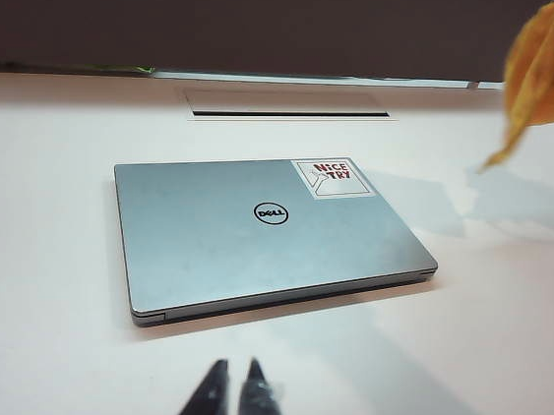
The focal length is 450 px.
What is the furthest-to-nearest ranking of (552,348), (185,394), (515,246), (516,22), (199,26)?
(516,22)
(199,26)
(515,246)
(552,348)
(185,394)

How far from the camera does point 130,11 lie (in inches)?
27.44

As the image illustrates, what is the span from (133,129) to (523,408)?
56.6 cm

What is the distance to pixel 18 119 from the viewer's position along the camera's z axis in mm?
605

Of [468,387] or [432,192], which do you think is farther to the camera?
[432,192]

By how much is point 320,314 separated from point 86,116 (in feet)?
1.462

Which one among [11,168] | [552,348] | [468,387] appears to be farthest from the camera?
[11,168]

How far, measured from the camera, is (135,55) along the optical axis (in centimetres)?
74.6

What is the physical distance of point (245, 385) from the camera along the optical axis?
14.30 inches

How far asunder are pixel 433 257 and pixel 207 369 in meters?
0.304

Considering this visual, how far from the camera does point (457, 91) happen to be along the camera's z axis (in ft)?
3.337

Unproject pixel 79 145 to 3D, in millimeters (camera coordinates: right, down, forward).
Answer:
(-257, -81, 585)

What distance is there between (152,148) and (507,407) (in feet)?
1.643

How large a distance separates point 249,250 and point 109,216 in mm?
160

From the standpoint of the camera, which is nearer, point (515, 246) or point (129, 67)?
point (515, 246)

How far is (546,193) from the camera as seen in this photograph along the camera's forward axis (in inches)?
27.99

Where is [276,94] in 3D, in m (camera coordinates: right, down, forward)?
(-0.002, -0.210, 0.825)

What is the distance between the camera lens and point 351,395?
372 millimetres

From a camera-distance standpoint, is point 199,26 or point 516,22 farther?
point 516,22

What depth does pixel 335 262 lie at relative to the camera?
18.31 inches

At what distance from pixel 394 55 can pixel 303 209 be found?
0.537 meters

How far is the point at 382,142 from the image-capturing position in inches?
29.60

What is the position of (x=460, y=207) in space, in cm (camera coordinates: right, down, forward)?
(26.0, -0.1, 63.3)
